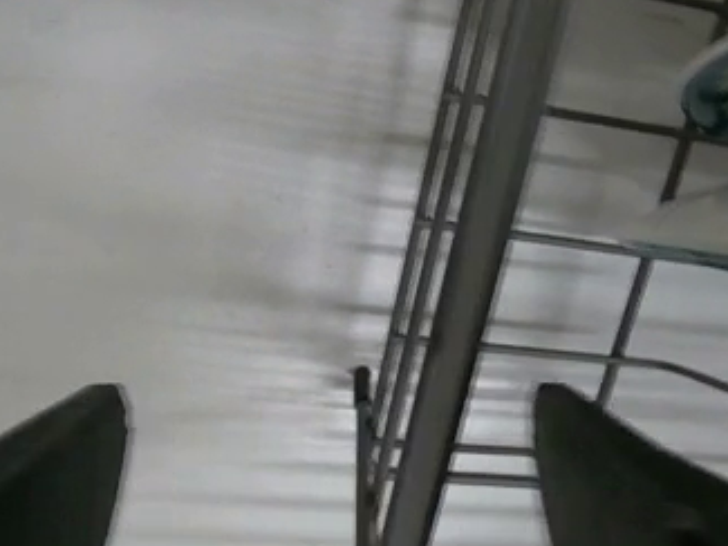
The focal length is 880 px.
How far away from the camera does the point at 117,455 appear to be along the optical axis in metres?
0.14

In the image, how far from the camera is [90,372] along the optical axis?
229mm

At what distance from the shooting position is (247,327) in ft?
0.77

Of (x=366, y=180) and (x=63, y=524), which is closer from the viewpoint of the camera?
(x=63, y=524)

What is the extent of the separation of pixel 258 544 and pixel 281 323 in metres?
0.07

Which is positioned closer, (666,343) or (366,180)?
(366,180)

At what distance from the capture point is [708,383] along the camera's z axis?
10.74 inches

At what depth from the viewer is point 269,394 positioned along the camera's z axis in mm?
242

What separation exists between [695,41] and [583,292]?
0.07 metres

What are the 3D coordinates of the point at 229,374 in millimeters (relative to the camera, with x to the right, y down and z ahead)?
(-36, 28, 237)

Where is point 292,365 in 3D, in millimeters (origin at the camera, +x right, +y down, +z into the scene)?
(-20, 26, 240)

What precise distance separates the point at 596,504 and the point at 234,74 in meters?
0.14

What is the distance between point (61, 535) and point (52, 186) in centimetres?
11.4

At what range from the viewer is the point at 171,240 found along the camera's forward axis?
22.0 centimetres

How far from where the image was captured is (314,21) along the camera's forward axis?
0.682ft

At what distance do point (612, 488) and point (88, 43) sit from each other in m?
0.15

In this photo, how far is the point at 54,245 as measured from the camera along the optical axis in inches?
8.44

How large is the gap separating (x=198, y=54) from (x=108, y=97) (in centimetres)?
2.3

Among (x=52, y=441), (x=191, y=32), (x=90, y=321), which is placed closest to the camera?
(x=52, y=441)

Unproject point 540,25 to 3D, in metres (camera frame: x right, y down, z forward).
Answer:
(0.024, -0.034, 0.121)

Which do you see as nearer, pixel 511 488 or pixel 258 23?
pixel 258 23

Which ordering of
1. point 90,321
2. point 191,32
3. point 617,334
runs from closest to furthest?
point 191,32 → point 90,321 → point 617,334

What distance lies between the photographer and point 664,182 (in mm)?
242
